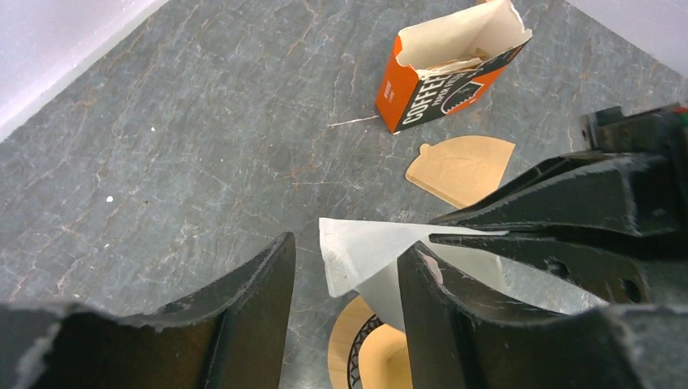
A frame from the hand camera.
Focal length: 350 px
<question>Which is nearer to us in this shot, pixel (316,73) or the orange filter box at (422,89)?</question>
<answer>orange filter box at (422,89)</answer>
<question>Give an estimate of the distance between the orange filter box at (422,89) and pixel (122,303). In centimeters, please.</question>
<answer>39.8</answer>
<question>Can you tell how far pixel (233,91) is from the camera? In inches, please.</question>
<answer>17.9</answer>
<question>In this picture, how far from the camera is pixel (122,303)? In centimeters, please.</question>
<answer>38.4</answer>
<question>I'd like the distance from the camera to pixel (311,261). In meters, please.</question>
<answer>0.410</answer>
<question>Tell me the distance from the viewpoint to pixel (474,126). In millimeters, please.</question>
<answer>470</answer>
